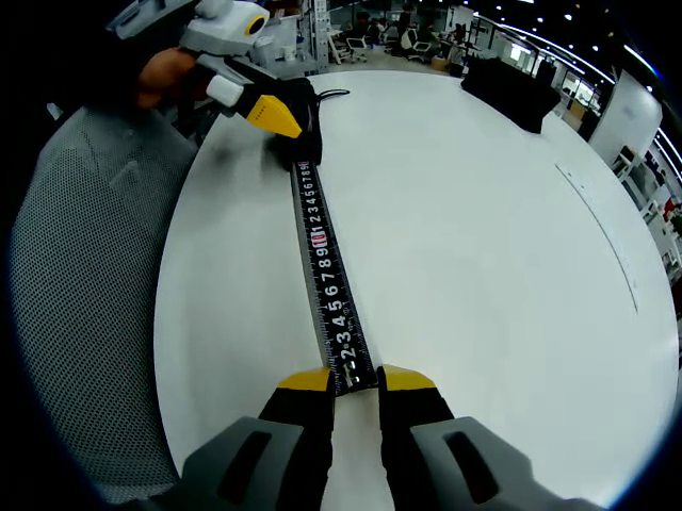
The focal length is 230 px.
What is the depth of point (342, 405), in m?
0.115
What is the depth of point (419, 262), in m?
0.162
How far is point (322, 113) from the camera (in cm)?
28.6
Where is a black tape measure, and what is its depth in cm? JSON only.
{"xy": [344, 350], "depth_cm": 12.0}
